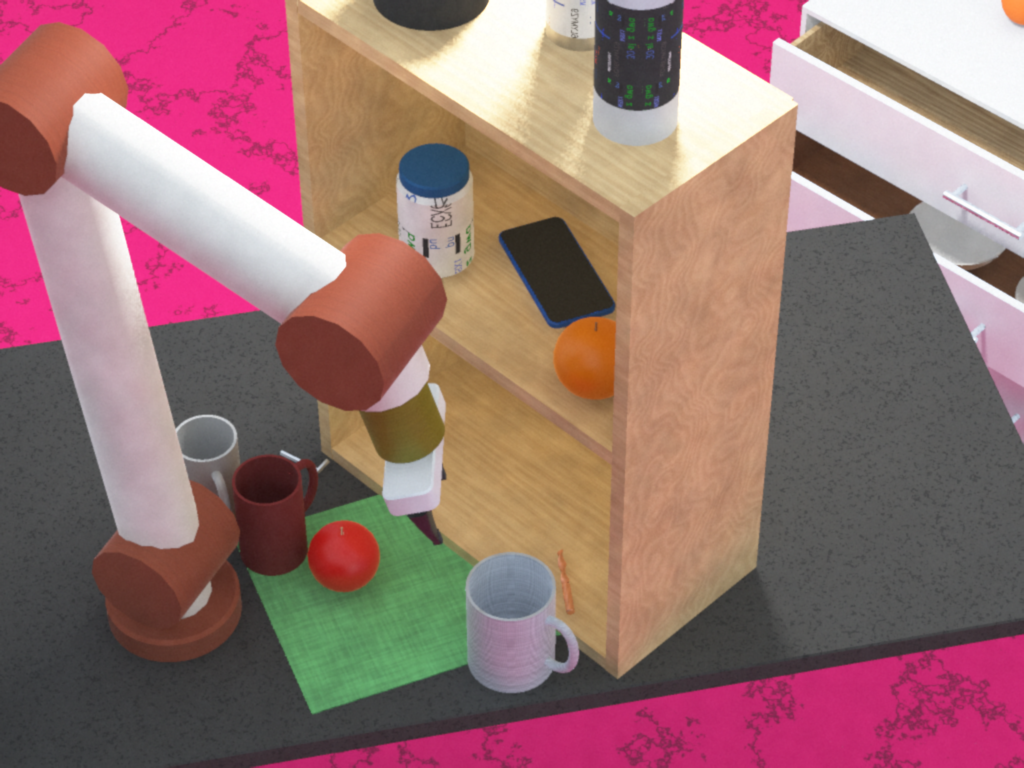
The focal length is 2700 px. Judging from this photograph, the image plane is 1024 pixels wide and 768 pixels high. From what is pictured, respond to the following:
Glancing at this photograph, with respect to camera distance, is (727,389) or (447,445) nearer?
(727,389)

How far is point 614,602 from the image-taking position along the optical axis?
269.0 cm

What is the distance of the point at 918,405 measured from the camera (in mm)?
3039

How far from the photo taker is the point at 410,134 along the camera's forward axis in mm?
2777

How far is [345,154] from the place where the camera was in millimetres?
2714

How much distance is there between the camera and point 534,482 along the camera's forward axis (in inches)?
115.61

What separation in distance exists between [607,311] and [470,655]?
1.259 feet

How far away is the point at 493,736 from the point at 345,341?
1.48 m

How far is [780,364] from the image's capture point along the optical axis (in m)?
3.09

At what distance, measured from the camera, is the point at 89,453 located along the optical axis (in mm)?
2994

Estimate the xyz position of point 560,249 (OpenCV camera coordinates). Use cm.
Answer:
(4.9, -13.6, 273.1)

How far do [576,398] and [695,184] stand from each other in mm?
315

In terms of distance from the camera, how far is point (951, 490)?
9.674 feet

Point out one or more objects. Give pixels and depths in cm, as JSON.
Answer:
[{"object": "jar", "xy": [437, 206], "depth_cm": 263.8}]

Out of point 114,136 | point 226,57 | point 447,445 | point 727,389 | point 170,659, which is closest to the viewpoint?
point 114,136

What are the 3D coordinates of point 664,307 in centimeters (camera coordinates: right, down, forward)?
(13.8, -6.9, 243.6)

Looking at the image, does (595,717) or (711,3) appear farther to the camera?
(711,3)

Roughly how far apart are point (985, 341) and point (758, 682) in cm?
57.5
